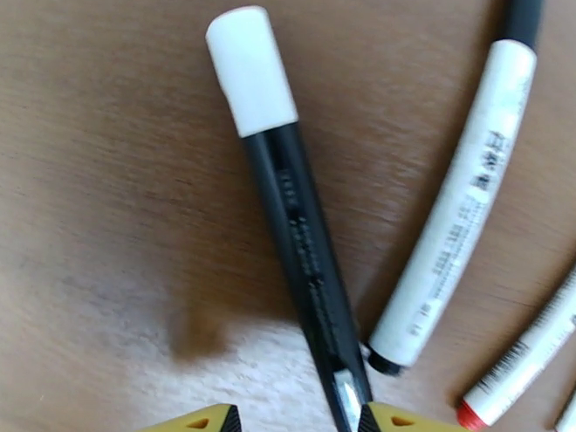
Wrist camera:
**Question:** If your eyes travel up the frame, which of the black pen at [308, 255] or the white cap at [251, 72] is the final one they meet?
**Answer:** The white cap.

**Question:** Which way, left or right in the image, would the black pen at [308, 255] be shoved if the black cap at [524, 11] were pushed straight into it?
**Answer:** Left.

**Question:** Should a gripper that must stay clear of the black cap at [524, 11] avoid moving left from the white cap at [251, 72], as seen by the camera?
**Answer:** No.

